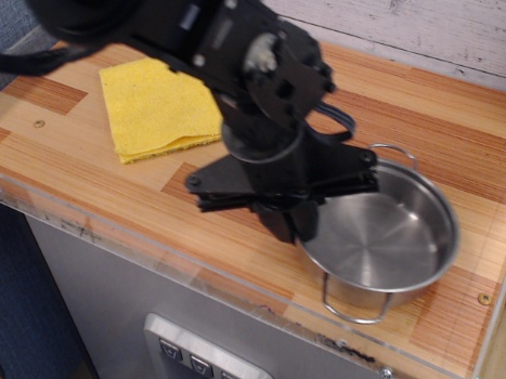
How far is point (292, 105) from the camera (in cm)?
27.7
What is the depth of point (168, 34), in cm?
20.8
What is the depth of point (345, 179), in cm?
35.5
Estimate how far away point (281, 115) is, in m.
0.274
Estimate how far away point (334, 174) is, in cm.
33.8
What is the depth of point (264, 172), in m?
0.326
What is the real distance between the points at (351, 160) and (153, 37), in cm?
16.3
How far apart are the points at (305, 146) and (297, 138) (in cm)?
5.0
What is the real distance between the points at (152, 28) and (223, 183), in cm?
15.8
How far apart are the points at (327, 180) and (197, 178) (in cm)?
7.0
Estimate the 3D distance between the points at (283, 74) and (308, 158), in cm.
9.5
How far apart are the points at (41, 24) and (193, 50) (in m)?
0.049
